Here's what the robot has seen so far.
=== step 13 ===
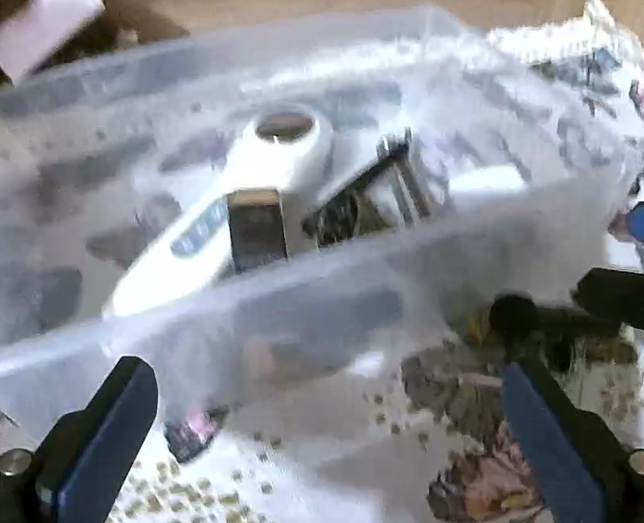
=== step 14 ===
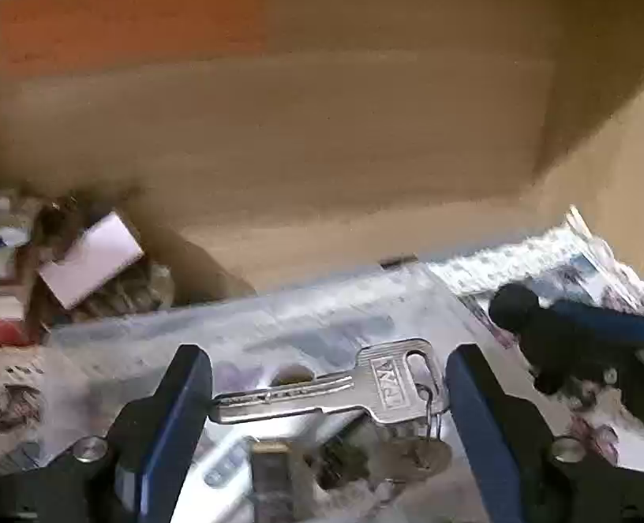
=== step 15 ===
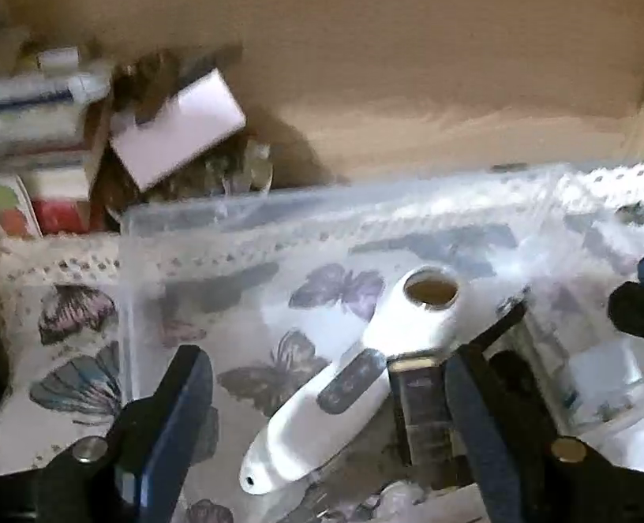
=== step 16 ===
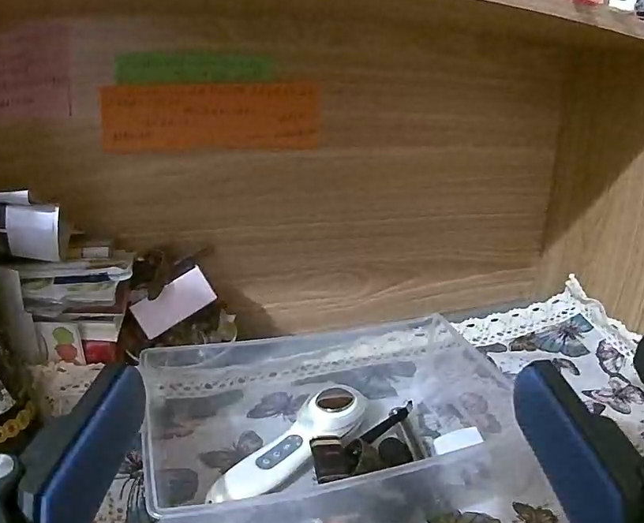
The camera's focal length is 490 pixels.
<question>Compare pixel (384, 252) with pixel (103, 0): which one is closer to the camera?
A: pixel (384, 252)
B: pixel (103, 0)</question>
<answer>B: pixel (103, 0)</answer>
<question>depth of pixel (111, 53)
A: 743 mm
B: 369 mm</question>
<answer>B: 369 mm</answer>
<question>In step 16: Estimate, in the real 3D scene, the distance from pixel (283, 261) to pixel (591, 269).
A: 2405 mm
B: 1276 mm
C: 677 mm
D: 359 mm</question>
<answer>D: 359 mm</answer>
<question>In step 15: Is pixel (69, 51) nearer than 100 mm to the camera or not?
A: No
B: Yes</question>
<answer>A: No</answer>
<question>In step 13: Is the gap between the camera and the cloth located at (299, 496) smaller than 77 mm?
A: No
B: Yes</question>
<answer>A: No</answer>
